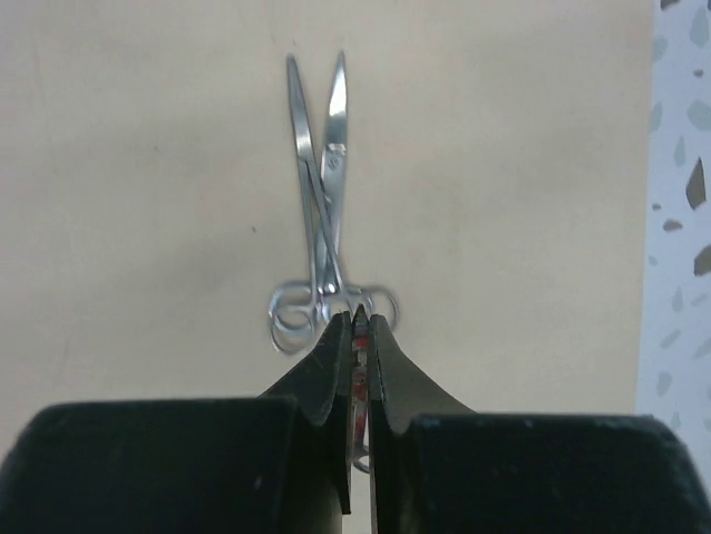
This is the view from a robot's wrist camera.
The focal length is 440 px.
Is the camera more than 120 millimeters away from the surface at 504,333? Yes or no?
=> Yes.
how far away is the surface at 504,333 from the surface at 12,415
=> 265 millimeters.
Which is more close to camera, the surface at 105,487 or the surface at 643,211?
=> The surface at 105,487.
Where along the depth axis is the surface at 62,230, counting from the camera?
=> 205 millimeters.
What is the Euclidean distance between the surface at 688,89 and the surface at 62,230?
=> 313 millimeters.
The surface at 12,415 nearer to the lens than the surface at 368,83? Yes or no?
=> No.
